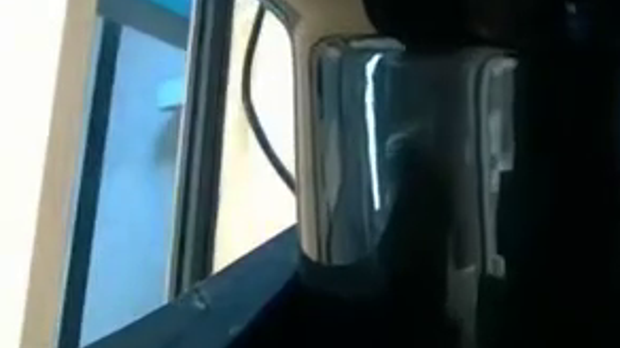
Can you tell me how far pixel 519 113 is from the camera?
71 mm

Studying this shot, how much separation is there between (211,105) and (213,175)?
0.180 feet

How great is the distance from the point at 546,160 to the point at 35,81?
0.590m

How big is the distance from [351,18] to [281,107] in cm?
44.5

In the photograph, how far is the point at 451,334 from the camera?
80mm

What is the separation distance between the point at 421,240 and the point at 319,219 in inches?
0.57

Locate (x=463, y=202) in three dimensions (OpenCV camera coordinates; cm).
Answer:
(1.7, 0.3, 7.6)

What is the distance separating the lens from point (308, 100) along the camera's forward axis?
8.6 centimetres

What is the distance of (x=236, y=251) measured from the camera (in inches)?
20.37

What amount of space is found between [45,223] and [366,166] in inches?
20.67

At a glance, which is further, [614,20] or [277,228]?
[277,228]

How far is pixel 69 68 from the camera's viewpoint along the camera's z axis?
0.585 metres

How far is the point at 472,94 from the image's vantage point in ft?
0.235

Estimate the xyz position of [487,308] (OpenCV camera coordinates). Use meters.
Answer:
(0.020, 0.016, 0.078)

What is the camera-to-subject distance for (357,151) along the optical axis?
81 millimetres

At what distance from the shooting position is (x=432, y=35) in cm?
7.3

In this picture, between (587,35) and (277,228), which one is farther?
(277,228)

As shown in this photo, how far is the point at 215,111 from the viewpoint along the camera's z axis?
548mm

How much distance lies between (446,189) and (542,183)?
0.011 metres

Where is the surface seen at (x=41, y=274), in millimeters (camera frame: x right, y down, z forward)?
(-191, 73, 561)

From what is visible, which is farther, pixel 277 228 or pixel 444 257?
pixel 277 228
